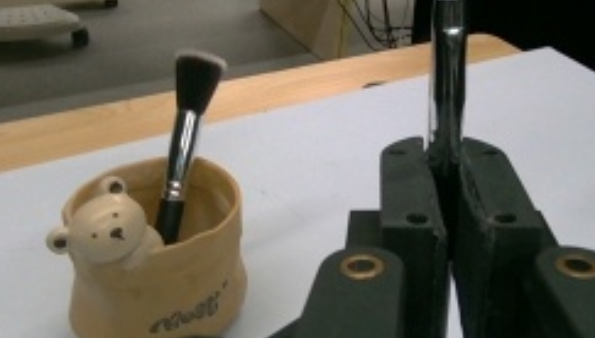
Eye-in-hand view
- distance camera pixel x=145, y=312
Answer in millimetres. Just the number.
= 254
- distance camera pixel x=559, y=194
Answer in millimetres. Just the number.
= 401
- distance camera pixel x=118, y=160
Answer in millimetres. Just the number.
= 412
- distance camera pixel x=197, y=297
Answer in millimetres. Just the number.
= 263
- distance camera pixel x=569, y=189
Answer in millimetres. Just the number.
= 406
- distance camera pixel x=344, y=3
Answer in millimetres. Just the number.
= 1732
